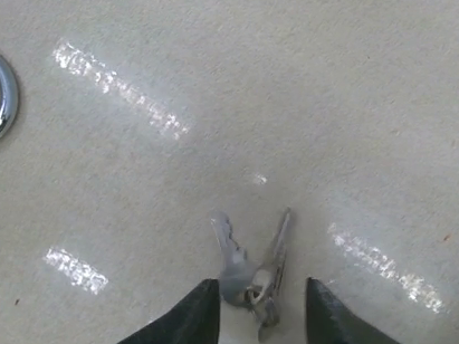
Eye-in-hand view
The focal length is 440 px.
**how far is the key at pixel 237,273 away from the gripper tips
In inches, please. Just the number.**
1.5

